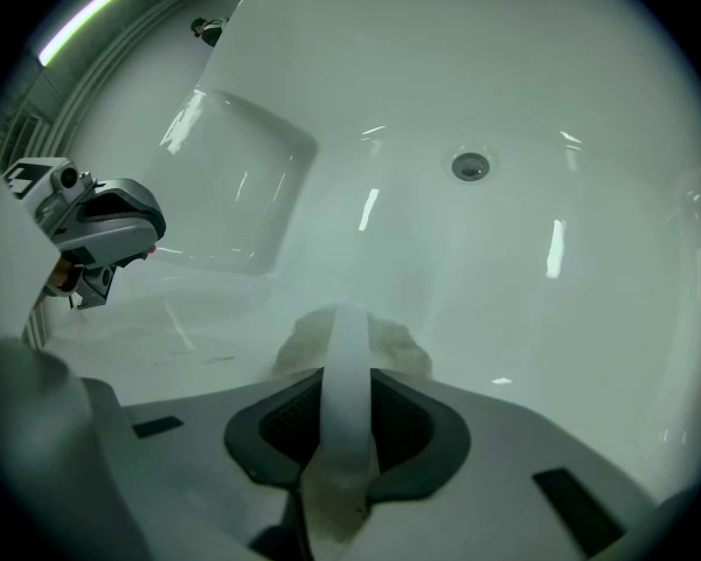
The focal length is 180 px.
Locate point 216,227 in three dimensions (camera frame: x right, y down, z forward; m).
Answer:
(-0.401, -0.160, 0.450)

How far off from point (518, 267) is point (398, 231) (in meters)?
0.204

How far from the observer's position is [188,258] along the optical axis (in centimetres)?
42.1

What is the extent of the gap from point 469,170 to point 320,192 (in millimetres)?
363

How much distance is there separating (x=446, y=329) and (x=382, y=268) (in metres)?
0.151

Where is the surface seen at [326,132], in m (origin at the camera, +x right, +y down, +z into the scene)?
(-0.072, -0.435, 0.433)

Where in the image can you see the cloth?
[397, 347]

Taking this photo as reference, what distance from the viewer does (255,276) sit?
50.2 cm

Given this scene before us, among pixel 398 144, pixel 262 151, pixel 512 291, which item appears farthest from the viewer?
pixel 262 151

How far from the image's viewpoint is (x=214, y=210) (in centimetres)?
43.8

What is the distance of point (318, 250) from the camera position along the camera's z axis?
16.55 inches

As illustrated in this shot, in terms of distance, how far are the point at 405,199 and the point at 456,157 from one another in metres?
0.134

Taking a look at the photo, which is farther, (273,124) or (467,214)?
(273,124)

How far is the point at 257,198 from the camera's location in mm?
482

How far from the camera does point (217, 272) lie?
0.463 meters

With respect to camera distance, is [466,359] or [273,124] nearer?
[466,359]

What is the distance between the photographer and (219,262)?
1.524 feet

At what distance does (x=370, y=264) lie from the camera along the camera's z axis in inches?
13.17
